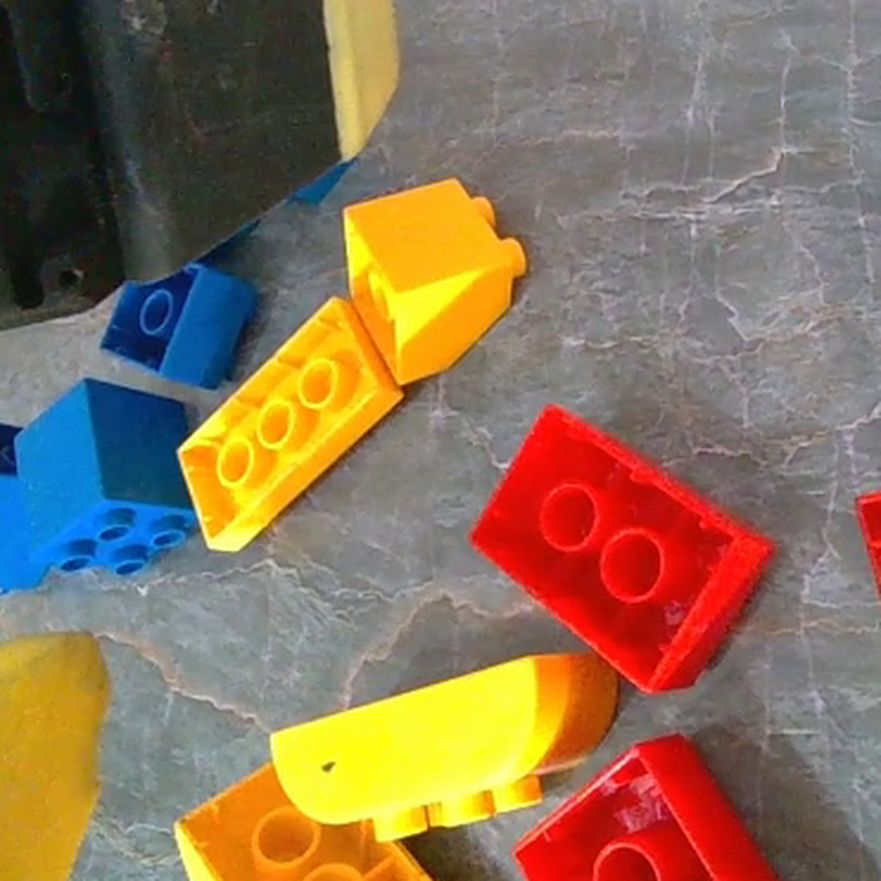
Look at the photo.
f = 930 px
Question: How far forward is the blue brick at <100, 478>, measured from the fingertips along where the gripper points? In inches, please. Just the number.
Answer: 4.9

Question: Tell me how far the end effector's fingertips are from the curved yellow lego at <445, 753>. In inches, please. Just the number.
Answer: 3.3

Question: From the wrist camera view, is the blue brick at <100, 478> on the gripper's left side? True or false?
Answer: true

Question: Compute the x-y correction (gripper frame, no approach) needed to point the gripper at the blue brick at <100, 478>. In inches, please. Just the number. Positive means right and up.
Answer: -4.7, -2.5

